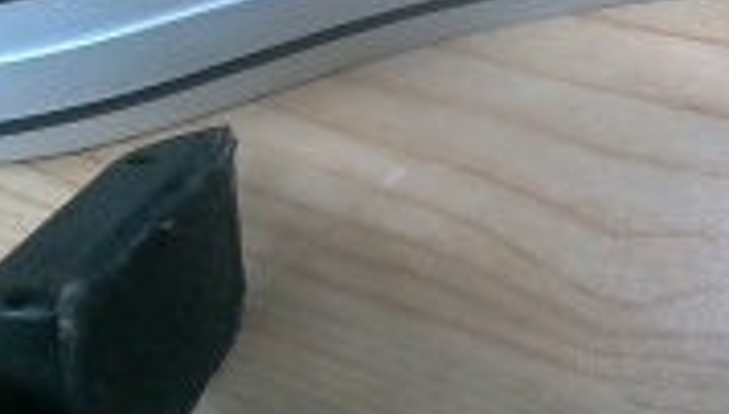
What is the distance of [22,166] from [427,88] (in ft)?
0.17

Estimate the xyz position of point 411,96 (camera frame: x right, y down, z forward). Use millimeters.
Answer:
(6, -15, 116)

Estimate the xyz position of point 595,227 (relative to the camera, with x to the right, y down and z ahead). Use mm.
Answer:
(28, 2, 105)

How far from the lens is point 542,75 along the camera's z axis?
11.5 centimetres

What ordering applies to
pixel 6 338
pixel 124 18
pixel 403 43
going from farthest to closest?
pixel 403 43 → pixel 124 18 → pixel 6 338

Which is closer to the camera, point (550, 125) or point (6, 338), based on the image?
point (6, 338)

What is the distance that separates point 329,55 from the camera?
0.11 meters

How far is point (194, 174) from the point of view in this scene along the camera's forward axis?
8.5cm

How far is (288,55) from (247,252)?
0.02m

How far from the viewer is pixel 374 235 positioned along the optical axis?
0.11 meters

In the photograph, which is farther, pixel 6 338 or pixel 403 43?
pixel 403 43

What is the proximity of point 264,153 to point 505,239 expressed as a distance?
3.3 centimetres

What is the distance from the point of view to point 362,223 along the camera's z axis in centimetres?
11.0

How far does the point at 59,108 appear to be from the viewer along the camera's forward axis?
0.344ft

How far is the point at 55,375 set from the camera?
65 mm

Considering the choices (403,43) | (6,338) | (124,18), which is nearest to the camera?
(6,338)

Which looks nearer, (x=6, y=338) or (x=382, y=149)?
(x=6, y=338)

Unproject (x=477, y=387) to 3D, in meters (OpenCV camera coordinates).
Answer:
(0.013, 0.020, 0.100)

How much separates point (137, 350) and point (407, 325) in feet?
0.12

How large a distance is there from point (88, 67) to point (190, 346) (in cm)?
3.4

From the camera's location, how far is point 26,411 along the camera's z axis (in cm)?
6.6

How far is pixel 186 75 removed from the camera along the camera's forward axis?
0.349 ft

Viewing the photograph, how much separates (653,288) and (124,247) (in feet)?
0.20
